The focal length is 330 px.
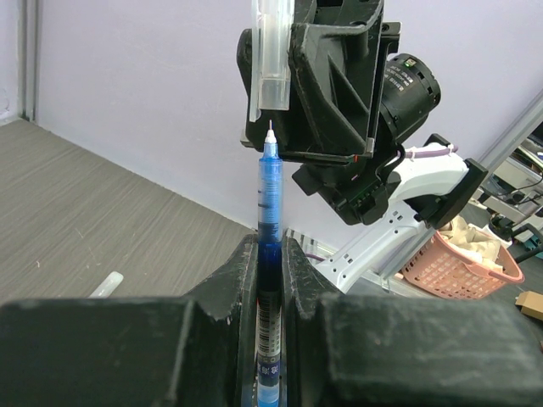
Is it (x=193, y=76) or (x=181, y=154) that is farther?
(x=181, y=154)

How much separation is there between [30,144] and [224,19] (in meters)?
0.512

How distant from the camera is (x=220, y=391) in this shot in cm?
6.3

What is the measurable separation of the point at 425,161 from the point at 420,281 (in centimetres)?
63.2

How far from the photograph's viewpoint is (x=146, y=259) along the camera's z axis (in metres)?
0.635

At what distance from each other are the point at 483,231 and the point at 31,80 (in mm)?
1271

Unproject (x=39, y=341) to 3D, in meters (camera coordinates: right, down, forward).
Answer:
(-0.022, 0.013, 0.032)

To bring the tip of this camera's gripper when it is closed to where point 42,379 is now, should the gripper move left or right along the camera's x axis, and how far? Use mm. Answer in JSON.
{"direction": "left", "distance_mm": 18}

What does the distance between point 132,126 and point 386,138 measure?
2.299ft

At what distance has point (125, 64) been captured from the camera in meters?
0.735

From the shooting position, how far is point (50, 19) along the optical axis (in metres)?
0.709

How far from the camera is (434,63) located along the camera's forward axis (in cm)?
63.1

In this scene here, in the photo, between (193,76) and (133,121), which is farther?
(133,121)

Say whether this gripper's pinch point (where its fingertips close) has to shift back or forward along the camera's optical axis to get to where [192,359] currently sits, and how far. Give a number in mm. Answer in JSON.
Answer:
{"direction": "back", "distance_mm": 107}

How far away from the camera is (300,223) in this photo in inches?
35.20

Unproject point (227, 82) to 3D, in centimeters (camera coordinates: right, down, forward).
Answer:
(-9.5, -26.6, 72.1)

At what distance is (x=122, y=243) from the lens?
25.22 inches

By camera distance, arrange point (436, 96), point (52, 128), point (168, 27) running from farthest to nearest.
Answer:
1. point (52, 128)
2. point (168, 27)
3. point (436, 96)

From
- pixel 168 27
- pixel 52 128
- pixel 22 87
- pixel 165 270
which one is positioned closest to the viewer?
pixel 165 270

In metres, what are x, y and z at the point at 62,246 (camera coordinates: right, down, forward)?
(-0.369, 0.073, 0.581)

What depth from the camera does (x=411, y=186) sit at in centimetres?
39.4

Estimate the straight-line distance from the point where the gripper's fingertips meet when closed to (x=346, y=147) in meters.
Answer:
0.066

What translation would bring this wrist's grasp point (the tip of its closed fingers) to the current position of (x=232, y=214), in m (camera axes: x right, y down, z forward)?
(-0.098, 0.009, 0.713)

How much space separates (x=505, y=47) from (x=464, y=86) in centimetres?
8.6

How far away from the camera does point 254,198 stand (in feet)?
2.837

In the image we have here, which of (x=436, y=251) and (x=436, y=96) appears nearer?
(x=436, y=96)

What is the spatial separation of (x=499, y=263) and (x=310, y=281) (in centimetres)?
108.0
